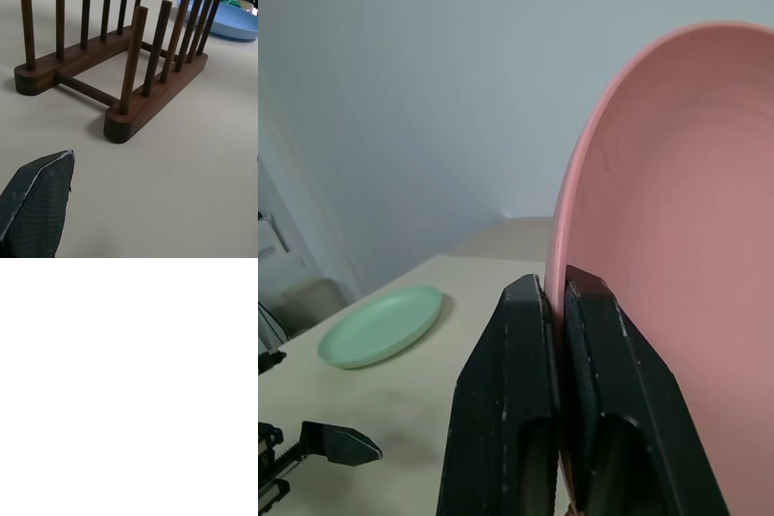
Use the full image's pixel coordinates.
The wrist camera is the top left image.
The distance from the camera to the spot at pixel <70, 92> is ten inches.
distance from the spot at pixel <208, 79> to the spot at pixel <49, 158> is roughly twelve inches
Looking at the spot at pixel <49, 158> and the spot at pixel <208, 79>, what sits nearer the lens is the spot at pixel <49, 158>.
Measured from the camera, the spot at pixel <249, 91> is thirteen inches away.
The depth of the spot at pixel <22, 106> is nine inches.
